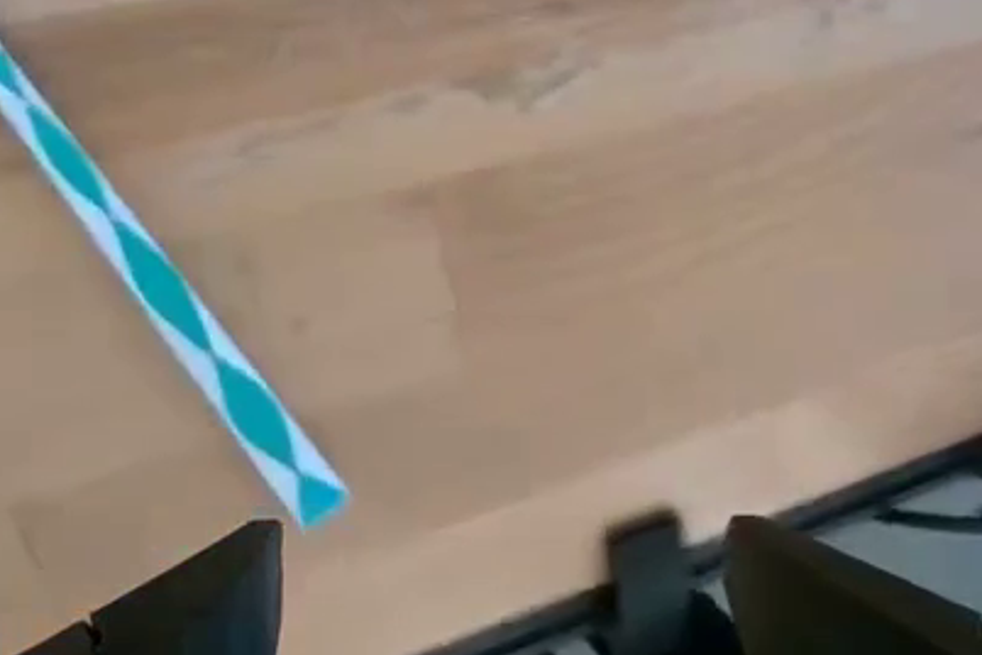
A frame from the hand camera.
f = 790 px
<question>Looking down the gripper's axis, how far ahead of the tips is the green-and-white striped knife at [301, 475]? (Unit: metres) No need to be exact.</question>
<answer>0.09 metres ahead.</answer>
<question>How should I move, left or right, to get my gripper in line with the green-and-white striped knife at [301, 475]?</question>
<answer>For the green-and-white striped knife at [301, 475], it's left.</answer>
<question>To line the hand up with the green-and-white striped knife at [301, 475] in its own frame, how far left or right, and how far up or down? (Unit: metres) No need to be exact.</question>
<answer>Move the gripper 0.04 metres to the left and 0.03 metres down.</answer>
